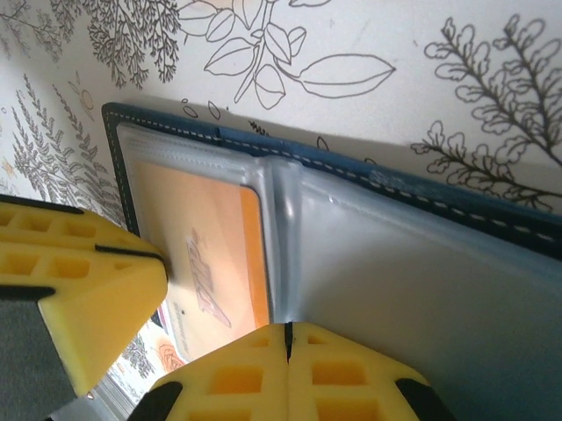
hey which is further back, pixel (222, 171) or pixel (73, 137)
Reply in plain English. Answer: Looking at pixel (222, 171) and pixel (73, 137), the one further back is pixel (73, 137).
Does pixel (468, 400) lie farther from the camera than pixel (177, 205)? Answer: No.
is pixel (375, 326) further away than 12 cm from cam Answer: No.
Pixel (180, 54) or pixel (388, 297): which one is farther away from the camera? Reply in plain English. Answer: Between pixel (180, 54) and pixel (388, 297), the one lying at greater depth is pixel (180, 54).
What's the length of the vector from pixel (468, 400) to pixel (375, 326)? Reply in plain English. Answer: Pixel (468, 400) and pixel (375, 326) are 2.2 cm apart.
